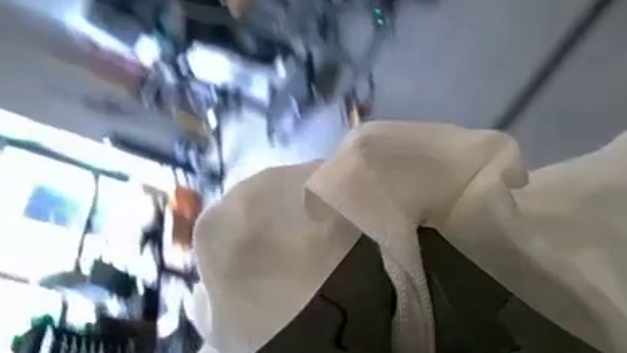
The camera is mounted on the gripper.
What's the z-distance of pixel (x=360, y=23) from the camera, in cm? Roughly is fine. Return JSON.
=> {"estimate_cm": 352}
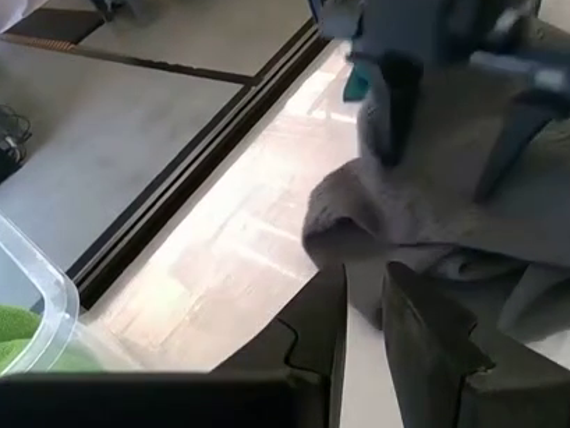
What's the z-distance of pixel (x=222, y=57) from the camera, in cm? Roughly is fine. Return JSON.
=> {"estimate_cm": 274}
